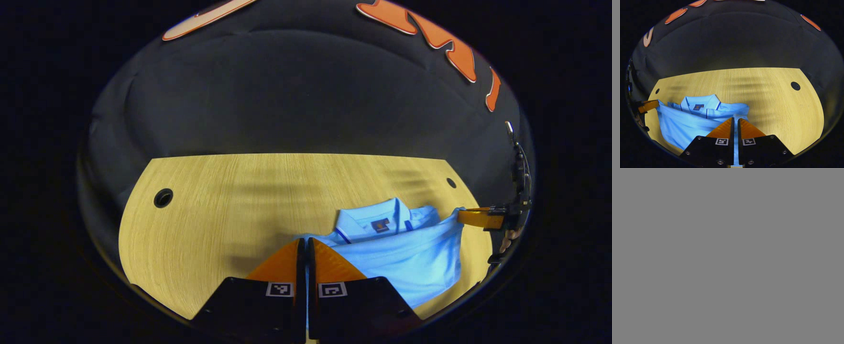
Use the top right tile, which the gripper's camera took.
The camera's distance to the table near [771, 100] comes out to twenty-two centimetres.
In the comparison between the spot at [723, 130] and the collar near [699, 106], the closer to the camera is the spot at [723, 130].
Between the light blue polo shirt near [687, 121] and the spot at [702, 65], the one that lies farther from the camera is the spot at [702, 65].
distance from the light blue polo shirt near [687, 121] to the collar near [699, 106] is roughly eight centimetres
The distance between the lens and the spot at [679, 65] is thirty-two centimetres.
